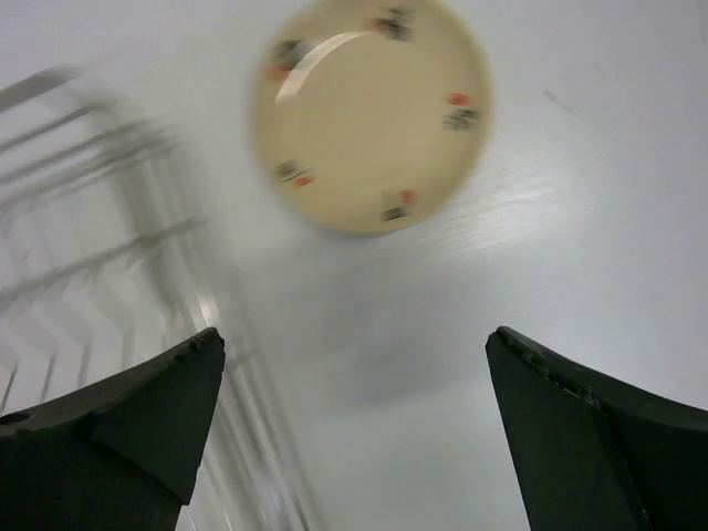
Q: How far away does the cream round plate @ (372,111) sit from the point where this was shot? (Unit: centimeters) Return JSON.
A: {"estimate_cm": 28.2}
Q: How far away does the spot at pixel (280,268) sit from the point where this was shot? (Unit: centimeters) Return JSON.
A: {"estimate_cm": 32.7}
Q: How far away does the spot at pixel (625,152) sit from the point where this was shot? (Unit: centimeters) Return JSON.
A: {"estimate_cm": 28.1}
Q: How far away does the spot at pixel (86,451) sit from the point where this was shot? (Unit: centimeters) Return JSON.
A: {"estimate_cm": 7.3}
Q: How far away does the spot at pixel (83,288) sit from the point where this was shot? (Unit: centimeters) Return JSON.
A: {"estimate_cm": 35.7}
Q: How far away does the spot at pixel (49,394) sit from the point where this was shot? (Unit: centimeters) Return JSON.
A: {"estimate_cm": 37.2}
